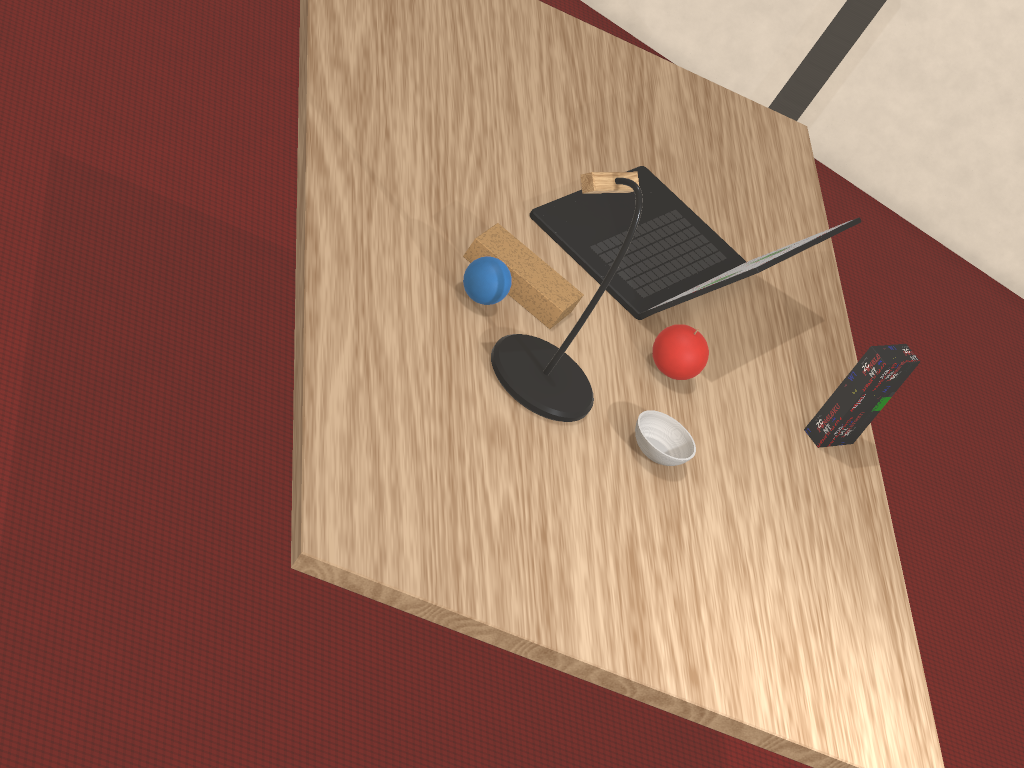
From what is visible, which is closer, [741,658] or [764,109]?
[741,658]

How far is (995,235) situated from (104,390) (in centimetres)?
267.8

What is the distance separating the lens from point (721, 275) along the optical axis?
4507 mm

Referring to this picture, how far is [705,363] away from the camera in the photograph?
4290mm

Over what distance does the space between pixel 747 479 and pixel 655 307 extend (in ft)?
0.987

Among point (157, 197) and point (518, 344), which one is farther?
point (157, 197)

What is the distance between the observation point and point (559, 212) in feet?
14.634

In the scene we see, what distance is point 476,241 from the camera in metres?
4.239

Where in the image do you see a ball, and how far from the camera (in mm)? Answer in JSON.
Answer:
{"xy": [487, 280], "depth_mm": 4147}

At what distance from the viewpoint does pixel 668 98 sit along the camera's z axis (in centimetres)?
493.1

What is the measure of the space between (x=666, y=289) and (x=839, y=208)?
2.510m

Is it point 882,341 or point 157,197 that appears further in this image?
point 882,341

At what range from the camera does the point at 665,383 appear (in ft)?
14.090

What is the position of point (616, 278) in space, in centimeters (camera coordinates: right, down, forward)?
(15.2, -15.3, 440.9)

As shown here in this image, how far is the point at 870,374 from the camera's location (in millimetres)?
4311

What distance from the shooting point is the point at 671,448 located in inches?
164.04

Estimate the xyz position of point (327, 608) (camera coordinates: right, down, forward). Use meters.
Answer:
(-0.299, 0.364, 4.932)

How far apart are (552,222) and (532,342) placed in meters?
0.327
